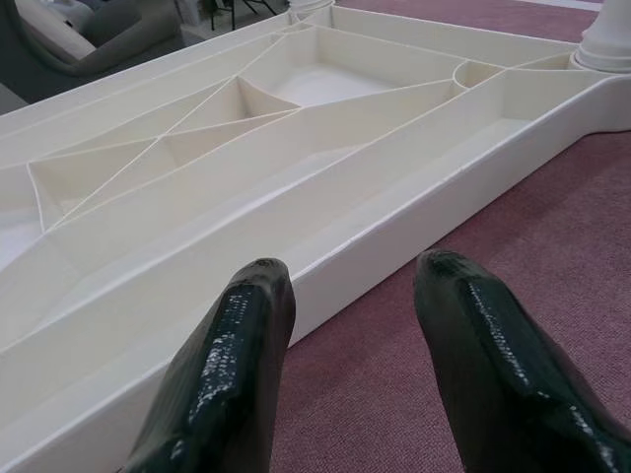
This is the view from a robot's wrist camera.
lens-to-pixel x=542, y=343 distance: 6.2 cm
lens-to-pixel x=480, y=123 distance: 21.5 cm
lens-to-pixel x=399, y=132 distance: 18.5 cm
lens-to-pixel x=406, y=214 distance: 14.4 cm
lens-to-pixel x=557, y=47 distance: 21.2 cm
